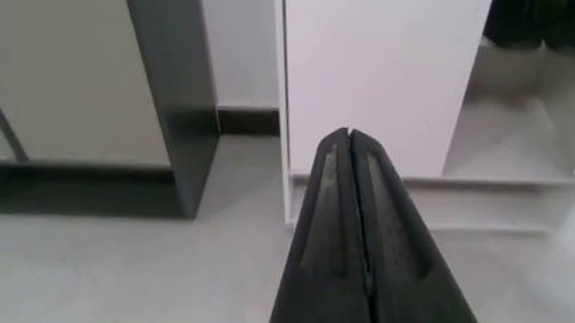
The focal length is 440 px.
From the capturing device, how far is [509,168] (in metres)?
0.692

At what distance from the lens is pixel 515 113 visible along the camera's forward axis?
77.2 centimetres

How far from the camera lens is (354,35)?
0.528 meters

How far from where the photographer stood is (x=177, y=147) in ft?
2.245

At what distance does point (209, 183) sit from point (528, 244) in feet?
1.890

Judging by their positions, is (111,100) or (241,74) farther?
(241,74)

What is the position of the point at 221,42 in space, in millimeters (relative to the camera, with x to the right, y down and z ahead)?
(-120, -218, 826)

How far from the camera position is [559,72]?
0.733m

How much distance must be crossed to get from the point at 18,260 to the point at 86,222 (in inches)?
4.46

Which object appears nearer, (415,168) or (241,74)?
(415,168)

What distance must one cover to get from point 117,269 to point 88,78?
1.012 ft

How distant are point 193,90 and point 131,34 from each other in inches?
8.36

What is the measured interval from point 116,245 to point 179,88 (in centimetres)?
28.7

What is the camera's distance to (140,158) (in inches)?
27.09

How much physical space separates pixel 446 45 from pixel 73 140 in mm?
536

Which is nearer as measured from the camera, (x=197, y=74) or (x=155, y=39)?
(x=155, y=39)

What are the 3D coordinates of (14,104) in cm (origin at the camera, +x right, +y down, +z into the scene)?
(-37.7, -7.9, 64.1)

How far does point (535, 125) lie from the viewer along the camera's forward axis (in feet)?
2.468

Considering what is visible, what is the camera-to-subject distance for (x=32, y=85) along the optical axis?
2.021ft

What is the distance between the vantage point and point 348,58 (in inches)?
21.59

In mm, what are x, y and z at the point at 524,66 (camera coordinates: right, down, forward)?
(431, -174, 795)
